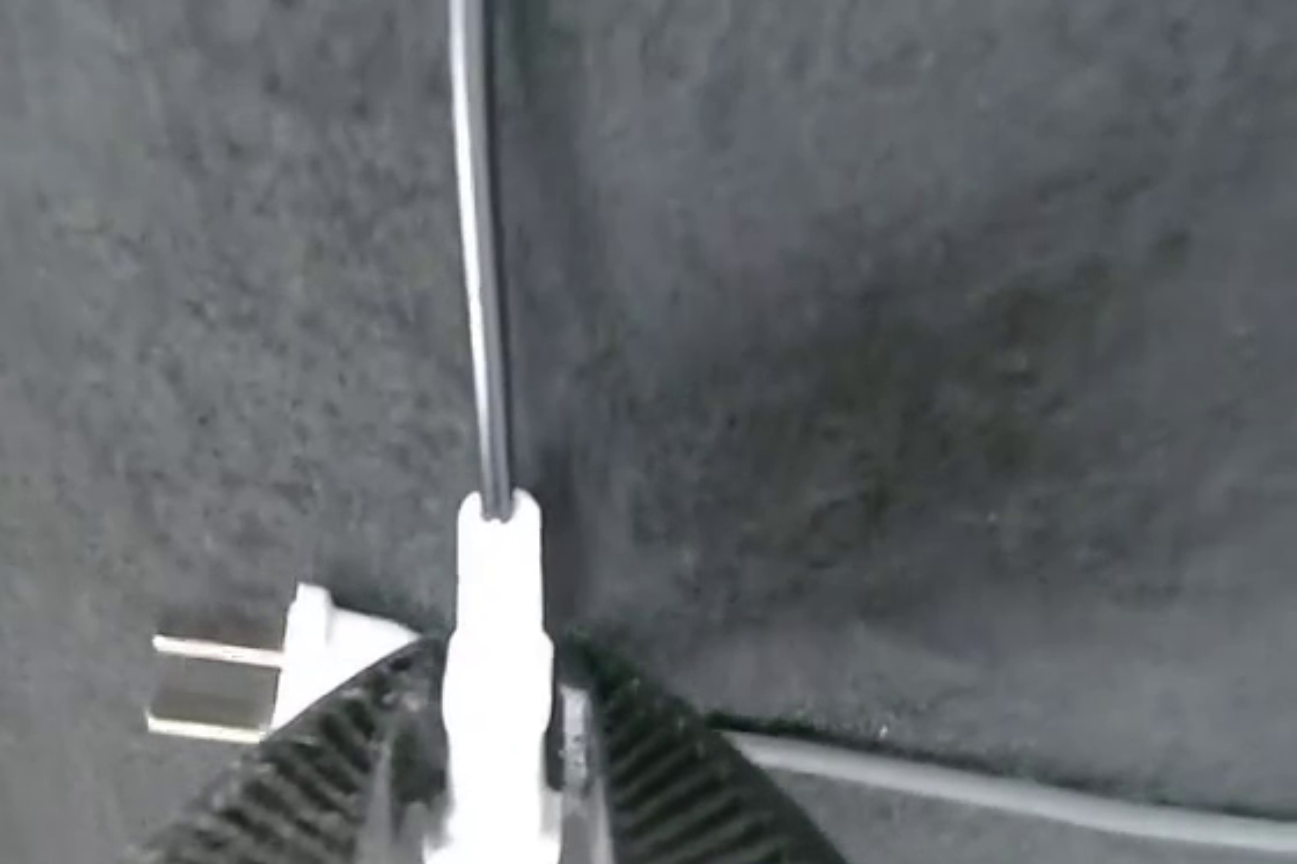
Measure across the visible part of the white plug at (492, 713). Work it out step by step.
True span ≈ 1.2 cm
Endpoints: (443, 713), (550, 713)
Apparent span = 550 - 443 = 107 px
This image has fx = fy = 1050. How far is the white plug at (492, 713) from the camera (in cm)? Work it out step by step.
Distance from the camera = focal length × true span / apparent span = 1050 × 1.2 / 107 = 11.8 cm
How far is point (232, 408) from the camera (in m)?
0.108
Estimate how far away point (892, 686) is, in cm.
13.0
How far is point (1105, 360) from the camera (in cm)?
10.0
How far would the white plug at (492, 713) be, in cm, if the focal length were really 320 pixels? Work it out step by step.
Distance from the camera = focal length × true span / apparent span = 320 × 1.2 / 107 = 3.6 cm
